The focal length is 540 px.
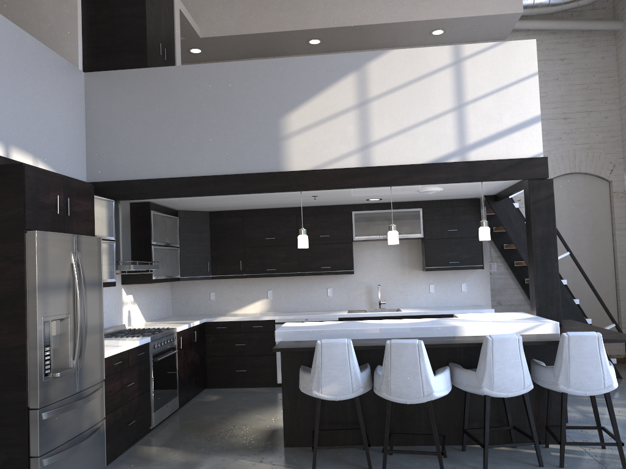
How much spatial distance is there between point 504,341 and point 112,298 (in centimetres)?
401

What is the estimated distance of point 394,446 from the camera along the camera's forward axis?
4389 millimetres

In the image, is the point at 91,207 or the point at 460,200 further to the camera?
the point at 460,200

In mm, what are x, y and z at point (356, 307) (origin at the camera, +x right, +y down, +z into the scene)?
(584, 877, 7347)

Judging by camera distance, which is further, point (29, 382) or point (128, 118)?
point (128, 118)

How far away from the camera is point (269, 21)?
23.6ft

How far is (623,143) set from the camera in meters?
7.49

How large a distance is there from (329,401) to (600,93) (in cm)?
602

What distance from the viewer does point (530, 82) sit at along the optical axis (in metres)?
4.99

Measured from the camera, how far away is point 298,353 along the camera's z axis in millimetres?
4491

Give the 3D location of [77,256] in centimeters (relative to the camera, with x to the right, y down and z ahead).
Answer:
(-164, 10, 377)

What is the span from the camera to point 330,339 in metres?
3.97

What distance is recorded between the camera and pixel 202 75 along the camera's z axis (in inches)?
207

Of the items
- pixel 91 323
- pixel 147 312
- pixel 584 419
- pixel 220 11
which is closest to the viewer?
pixel 91 323

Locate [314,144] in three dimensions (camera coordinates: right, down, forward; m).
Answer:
(0.01, -0.93, 5.14)

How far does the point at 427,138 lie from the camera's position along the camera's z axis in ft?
16.6

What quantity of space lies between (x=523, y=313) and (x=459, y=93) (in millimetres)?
2158

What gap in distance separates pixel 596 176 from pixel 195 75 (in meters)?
5.70

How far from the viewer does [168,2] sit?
19.9ft

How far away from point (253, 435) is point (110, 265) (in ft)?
6.64

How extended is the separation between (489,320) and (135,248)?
149 inches

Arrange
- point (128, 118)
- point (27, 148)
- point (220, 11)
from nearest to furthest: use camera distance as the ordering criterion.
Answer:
point (27, 148)
point (128, 118)
point (220, 11)

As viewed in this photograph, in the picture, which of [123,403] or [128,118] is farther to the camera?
[128,118]
